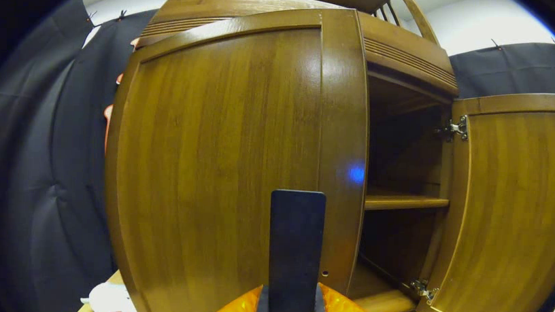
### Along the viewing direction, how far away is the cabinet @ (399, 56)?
about 0.291m

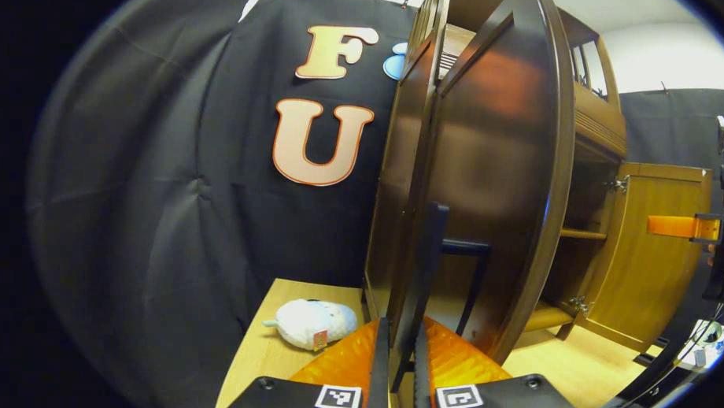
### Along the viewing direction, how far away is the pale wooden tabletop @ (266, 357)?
about 0.394m

